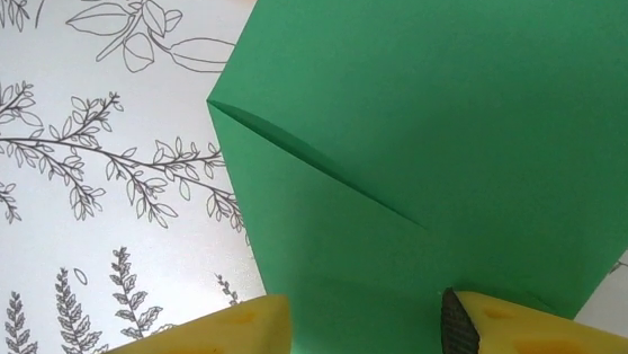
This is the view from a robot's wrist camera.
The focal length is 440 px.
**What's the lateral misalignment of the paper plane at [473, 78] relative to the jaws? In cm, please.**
right 2 cm

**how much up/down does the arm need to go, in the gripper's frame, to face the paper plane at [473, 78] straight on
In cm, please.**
up 5 cm

